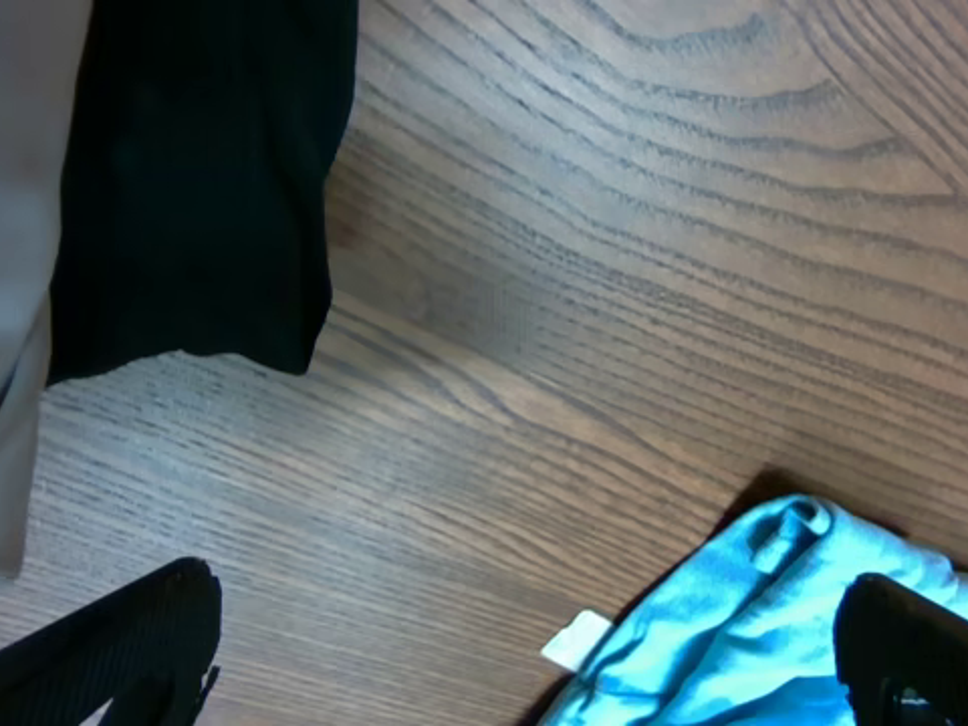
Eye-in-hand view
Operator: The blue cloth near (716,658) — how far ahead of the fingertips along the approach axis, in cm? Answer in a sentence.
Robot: Along the gripper's pointing direction, the blue cloth near (716,658) lies ahead of the fingertips by 10.6 cm.
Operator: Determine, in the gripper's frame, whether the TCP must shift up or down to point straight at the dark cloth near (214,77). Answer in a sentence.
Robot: For pointing at the dark cloth near (214,77), the required vertical shift in the gripper frame is up.
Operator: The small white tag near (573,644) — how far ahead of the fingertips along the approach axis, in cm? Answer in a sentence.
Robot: Along the gripper's pointing direction, the small white tag near (573,644) lies ahead of the fingertips by 11.1 cm.
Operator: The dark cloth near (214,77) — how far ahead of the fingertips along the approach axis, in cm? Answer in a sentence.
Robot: Along the gripper's pointing direction, the dark cloth near (214,77) lies ahead of the fingertips by 4.0 cm.
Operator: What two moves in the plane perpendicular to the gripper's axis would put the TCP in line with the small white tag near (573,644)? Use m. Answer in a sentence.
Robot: The in-plane displacement from the gripper axis to the small white tag near (573,644) amounts to 0.017 m to the right and 0.139 m down.
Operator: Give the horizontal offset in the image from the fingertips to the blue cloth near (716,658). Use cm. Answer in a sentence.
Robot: The left-right offset of the blue cloth near (716,658) with respect to the end effector is 7.2 cm to the right.
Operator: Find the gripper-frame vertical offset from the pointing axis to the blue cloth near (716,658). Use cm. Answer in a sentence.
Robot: The gripper's vertical error to the blue cloth near (716,658), expressed in its own frame, is 14.0 cm down.
